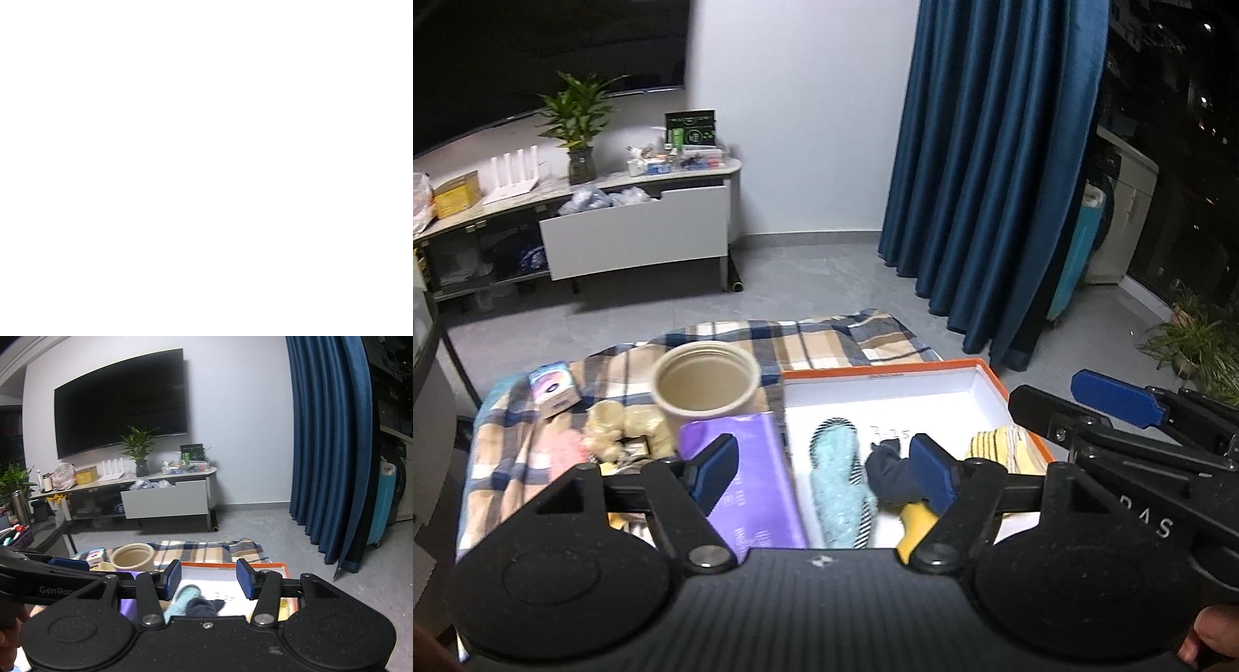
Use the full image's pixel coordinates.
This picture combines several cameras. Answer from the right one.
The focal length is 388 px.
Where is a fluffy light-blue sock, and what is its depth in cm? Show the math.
Pixel: (837, 479)
Endpoints: (810, 493), (864, 477)
Span in pixels = sqrt((864 - 810)**2 + (493 - 477)**2) = 56 px
Actual span ~ 4.4 cm
Distance = focal length * actual span / span in pixels = 388 * 4.4 / 56 = 30.5 cm
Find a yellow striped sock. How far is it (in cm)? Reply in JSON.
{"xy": [999, 445], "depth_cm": 29.8}
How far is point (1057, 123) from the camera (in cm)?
68.9
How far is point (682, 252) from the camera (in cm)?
106.7
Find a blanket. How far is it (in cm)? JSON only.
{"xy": [816, 338], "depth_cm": 48.3}
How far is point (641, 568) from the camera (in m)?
0.051
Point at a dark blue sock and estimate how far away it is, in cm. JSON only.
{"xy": [890, 473], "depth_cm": 27.6}
